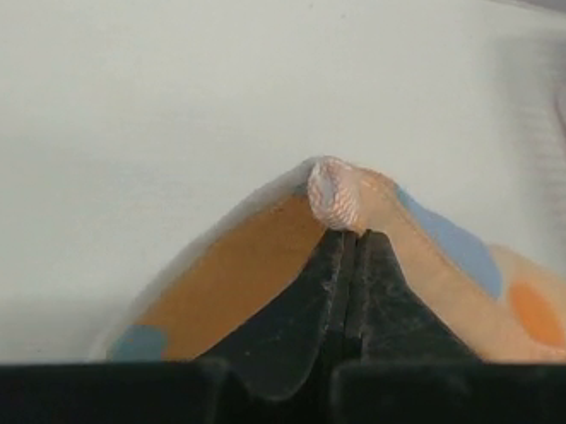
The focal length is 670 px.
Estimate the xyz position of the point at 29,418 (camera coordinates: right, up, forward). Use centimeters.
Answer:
(-1.2, -1.0, 3.5)

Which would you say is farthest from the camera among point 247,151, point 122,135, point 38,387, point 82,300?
point 247,151

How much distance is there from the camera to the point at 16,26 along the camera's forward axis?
29.6 cm

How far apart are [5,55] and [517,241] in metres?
0.308

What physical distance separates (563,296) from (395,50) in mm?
237

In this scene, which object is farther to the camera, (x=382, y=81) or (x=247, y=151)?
(x=382, y=81)

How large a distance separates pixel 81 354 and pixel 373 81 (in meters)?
0.223

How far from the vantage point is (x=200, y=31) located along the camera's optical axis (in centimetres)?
34.2

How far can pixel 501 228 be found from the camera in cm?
41.6

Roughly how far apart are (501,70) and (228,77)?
8.91 inches

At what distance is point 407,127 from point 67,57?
195 millimetres

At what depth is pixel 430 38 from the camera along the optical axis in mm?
435

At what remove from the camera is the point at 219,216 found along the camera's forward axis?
31.8cm

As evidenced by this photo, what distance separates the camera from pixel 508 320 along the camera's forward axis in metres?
0.193

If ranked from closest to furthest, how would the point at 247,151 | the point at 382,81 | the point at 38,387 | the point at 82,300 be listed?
the point at 38,387
the point at 82,300
the point at 247,151
the point at 382,81

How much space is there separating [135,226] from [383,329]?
0.727 feet

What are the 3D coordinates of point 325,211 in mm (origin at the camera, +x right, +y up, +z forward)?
(9, 0, 142)

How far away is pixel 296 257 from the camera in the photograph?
16.6 cm

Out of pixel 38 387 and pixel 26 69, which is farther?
pixel 26 69

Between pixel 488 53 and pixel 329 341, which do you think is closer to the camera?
pixel 329 341

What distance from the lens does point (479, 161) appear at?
0.425 m

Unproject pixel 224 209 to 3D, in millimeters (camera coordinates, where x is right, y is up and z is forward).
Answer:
(-26, 2, 320)

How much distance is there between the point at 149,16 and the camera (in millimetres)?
330
